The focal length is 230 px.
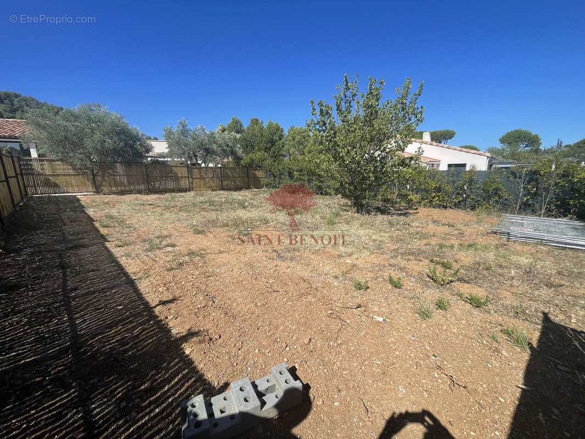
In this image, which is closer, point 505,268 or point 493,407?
point 493,407

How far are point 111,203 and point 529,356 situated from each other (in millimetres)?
14276

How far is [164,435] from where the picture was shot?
1514 millimetres

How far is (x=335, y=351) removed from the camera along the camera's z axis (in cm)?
225

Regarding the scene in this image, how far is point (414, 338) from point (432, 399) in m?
0.68

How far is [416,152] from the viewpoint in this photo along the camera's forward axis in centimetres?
809

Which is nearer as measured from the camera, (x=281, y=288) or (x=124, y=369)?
(x=124, y=369)

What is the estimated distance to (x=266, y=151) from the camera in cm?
2209

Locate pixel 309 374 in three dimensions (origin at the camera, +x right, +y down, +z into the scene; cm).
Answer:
(15, 136, 199)

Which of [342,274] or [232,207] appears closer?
[342,274]

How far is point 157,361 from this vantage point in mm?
2092

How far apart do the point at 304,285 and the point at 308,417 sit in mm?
1894

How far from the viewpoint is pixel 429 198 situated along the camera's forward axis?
417 inches

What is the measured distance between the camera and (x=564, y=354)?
85.9 inches

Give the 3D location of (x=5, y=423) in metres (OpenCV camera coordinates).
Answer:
(-1.93, 1.37, 1.53)

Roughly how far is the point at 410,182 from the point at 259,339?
10.8m

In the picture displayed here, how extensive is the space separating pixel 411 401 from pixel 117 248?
18.8ft

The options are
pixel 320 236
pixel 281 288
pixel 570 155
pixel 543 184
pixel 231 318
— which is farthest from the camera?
pixel 570 155

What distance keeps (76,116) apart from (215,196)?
9319 millimetres

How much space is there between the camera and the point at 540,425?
1565mm

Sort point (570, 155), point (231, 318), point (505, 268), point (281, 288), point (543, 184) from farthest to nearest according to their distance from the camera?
point (570, 155), point (543, 184), point (505, 268), point (281, 288), point (231, 318)

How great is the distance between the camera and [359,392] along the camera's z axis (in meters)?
1.84

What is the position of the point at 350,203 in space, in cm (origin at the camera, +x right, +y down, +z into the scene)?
(262, -70, 1018)
